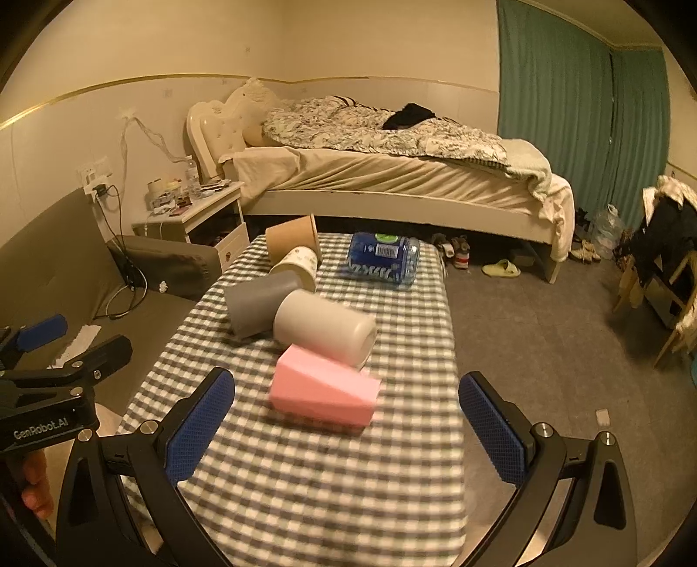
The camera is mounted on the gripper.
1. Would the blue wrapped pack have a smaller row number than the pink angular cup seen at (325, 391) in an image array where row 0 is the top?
yes
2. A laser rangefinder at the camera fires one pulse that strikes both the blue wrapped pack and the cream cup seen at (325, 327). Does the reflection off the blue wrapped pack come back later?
yes
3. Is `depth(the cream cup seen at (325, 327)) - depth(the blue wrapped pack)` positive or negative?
negative
